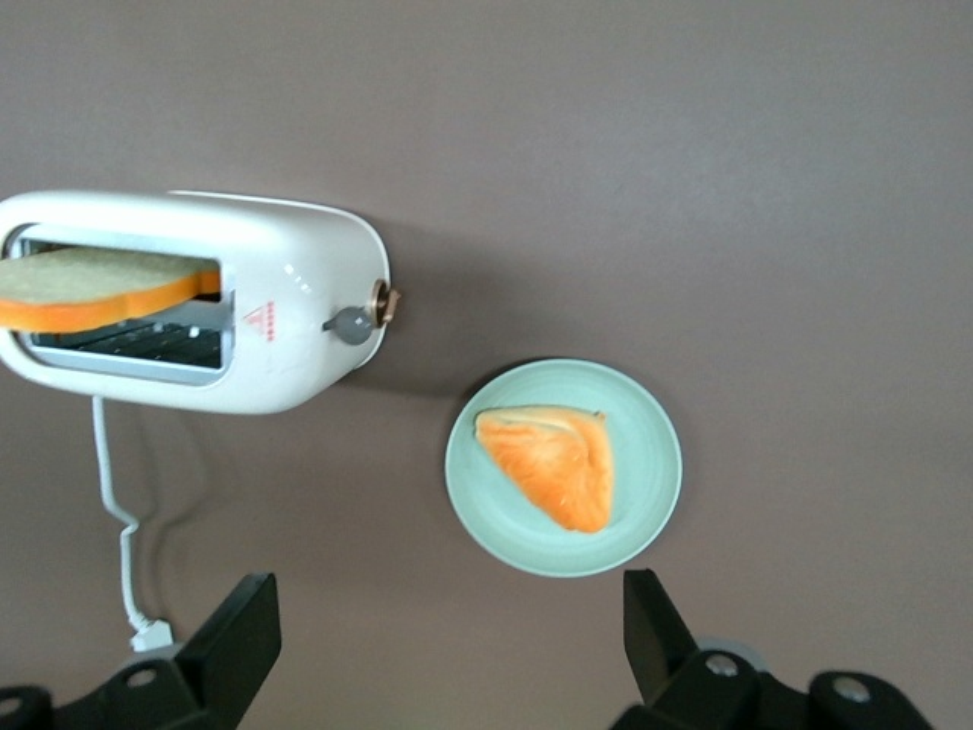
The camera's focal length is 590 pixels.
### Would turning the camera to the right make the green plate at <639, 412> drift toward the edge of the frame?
no

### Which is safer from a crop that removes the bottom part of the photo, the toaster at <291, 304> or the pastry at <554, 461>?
the toaster

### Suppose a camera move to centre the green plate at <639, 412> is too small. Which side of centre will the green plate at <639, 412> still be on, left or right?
right

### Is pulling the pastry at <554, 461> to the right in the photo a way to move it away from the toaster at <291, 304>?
yes

